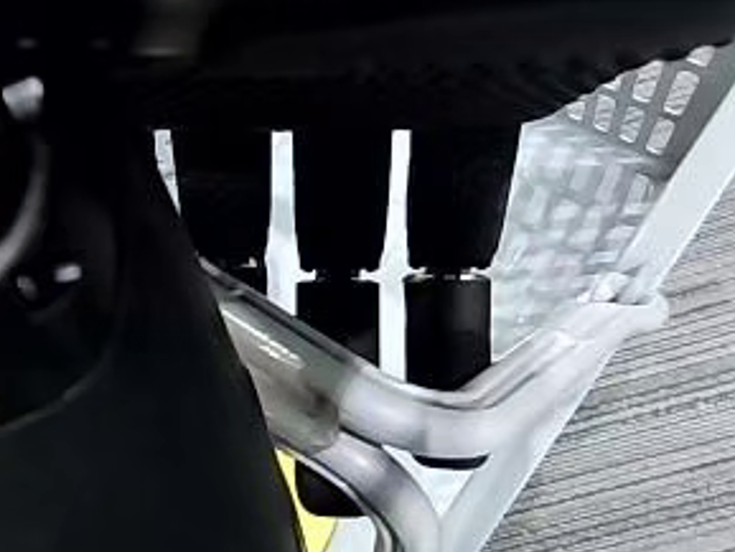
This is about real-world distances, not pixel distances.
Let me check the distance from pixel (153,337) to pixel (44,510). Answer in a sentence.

The Euclidean distance from pixel (153,337) to pixel (44,510) measures 16mm.

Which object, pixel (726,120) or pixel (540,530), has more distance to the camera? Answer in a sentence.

From the camera's viewpoint, the farther of pixel (726,120) and pixel (540,530) is pixel (540,530).

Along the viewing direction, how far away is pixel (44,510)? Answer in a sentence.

Pixel (44,510) sits 56mm from the camera.

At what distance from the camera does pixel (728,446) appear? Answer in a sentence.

From the viewpoint of this photo, pixel (728,446) is 607mm away.

